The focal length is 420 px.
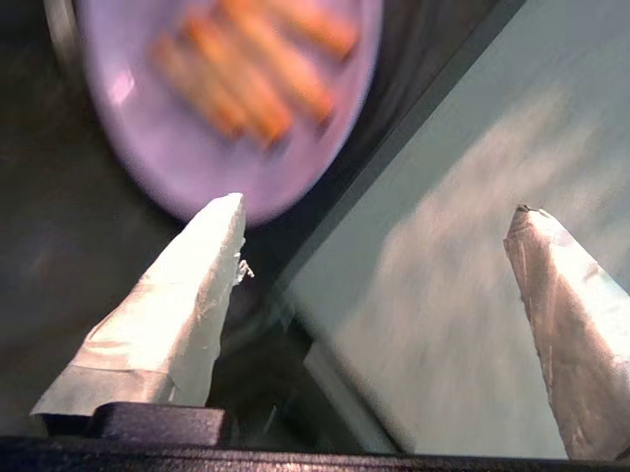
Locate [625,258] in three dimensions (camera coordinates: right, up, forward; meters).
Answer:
(0.155, -0.011, 0.202)

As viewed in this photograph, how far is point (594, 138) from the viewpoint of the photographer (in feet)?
0.646

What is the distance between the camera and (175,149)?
27.1 cm

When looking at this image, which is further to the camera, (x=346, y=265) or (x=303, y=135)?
(x=346, y=265)

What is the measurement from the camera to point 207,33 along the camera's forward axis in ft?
0.800

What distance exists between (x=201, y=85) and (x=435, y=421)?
0.272 meters

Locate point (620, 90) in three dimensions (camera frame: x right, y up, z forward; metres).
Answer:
(0.141, 0.068, 0.186)

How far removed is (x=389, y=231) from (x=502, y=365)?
108mm

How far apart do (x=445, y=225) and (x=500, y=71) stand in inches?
3.53

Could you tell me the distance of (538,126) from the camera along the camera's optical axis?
0.210 meters

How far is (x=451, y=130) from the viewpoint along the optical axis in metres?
0.235

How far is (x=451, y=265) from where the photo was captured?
25.6 cm

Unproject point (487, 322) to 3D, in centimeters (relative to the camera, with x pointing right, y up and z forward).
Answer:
(10.5, -5.3, 25.2)

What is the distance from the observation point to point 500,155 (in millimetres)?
224

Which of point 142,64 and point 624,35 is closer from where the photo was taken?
point 624,35

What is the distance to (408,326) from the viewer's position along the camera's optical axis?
0.284 metres

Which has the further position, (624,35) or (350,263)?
(350,263)

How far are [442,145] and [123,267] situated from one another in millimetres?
235

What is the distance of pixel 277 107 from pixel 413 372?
7.77 inches

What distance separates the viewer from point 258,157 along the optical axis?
9.80 inches
